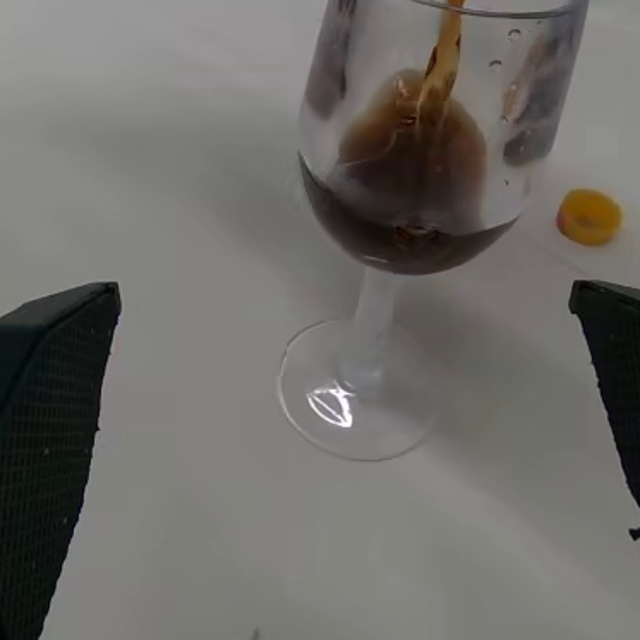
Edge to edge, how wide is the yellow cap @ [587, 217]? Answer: It measures about 1.2 inches.
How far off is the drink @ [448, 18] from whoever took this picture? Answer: The camera is 5.7 inches from the drink @ [448, 18].
